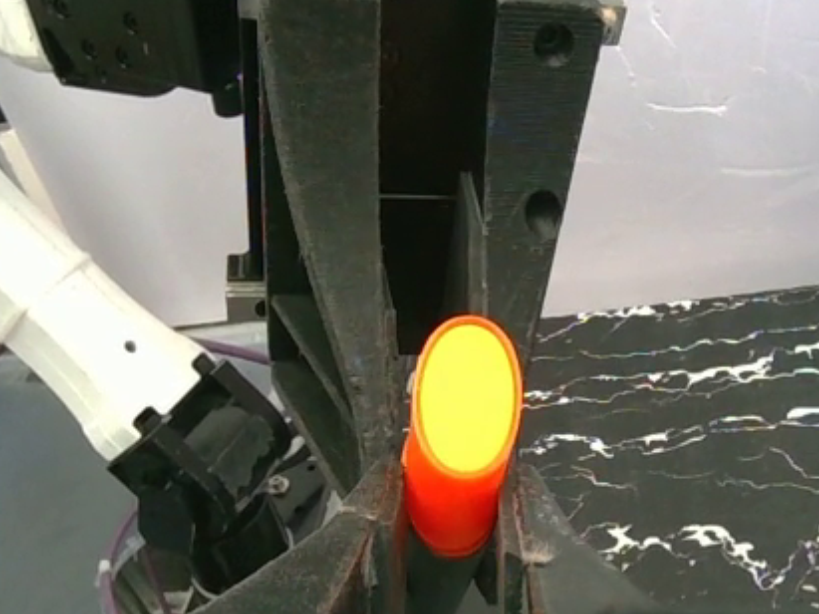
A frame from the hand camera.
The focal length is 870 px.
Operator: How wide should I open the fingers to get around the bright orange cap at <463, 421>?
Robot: 0.6 inches
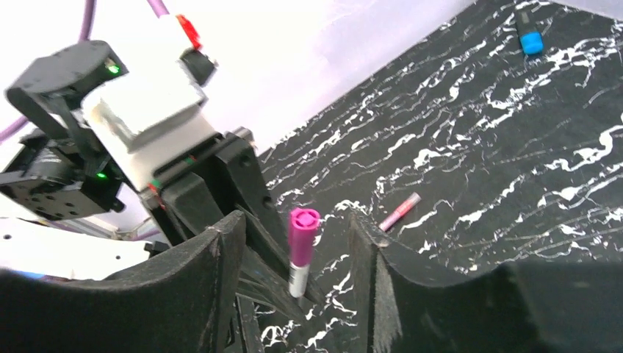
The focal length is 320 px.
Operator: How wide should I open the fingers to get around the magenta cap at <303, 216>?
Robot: 0.5 inches
